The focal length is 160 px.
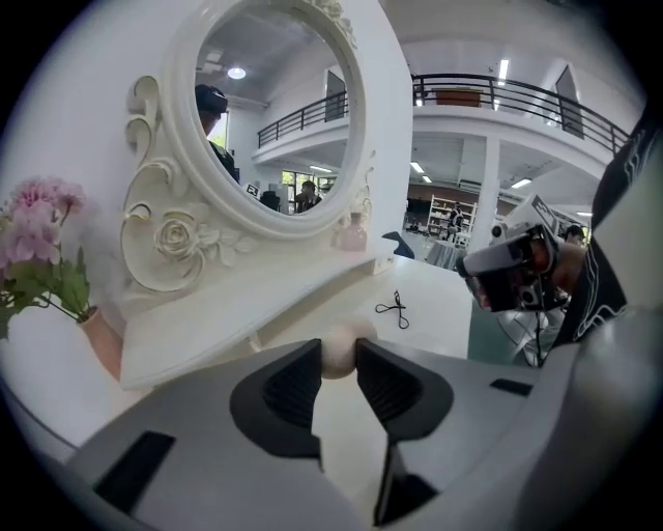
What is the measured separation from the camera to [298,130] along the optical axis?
353.9 cm

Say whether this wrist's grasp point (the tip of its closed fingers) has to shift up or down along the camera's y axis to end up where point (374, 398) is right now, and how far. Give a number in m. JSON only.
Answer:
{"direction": "down", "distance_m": 0.027}

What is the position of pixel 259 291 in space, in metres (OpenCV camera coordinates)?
(-0.118, 0.043, 0.233)

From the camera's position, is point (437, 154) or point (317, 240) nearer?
point (317, 240)

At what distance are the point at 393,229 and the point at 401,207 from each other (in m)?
0.198

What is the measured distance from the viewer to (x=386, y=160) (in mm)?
624

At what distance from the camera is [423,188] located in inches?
165.23

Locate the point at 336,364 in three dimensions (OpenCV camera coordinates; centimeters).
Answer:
(0.1, 6.7, 9.4)

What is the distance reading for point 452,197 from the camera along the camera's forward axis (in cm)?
383.8

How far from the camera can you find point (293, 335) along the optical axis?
0.882ft

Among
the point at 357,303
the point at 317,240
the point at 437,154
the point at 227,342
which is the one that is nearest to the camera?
the point at 227,342

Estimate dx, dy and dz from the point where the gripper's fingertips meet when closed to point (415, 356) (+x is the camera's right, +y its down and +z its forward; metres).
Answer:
(0.034, -0.007, -0.042)

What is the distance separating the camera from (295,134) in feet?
11.848

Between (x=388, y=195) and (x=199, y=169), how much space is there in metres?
0.820

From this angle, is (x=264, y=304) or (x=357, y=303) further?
(x=357, y=303)

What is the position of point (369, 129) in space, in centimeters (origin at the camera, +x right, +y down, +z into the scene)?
(11.4, -44.0, 40.8)

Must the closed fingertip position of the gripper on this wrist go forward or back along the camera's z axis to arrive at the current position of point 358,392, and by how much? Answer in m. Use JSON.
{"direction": "forward", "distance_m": 0.070}

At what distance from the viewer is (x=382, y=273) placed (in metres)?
0.527

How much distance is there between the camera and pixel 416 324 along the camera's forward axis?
305 mm

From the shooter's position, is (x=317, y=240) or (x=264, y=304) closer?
(x=264, y=304)

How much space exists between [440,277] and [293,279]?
20.99 inches

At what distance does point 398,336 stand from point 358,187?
0.432m

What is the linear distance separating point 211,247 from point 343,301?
0.296m

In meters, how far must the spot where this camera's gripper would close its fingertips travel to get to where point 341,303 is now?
0.259

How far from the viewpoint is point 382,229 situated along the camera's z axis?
0.829 metres

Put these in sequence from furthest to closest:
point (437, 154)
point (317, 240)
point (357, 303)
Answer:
point (437, 154), point (317, 240), point (357, 303)

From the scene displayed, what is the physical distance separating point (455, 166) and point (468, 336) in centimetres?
482.3
